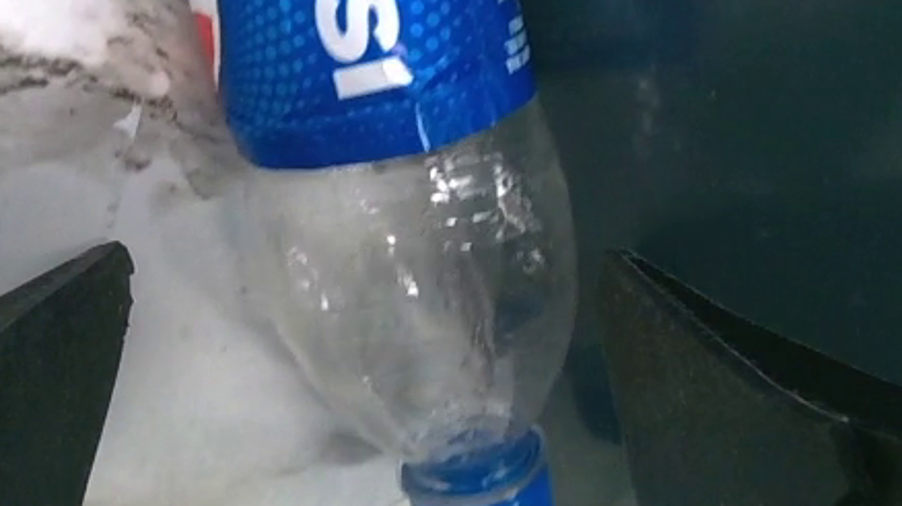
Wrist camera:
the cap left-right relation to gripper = right
